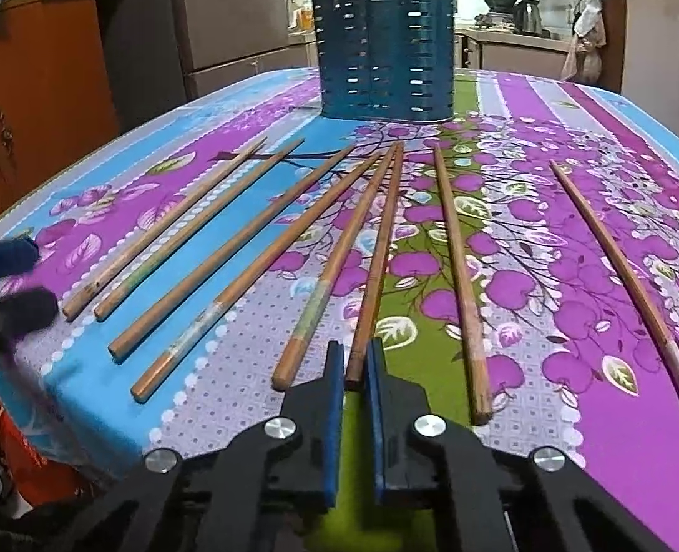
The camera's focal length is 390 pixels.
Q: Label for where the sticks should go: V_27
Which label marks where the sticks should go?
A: V_27
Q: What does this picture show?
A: A black and blue gripper reaches over a table with a colourful floral cloth, where several wooden sticks are laid out in front of a dark blue slotted container.
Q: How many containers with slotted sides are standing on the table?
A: One
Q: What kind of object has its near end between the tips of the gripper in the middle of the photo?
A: A wooden stick
Q: Report the depth value at point <466, 76>. Answer in centimeters. Return JSON.
A: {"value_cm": 58.0}
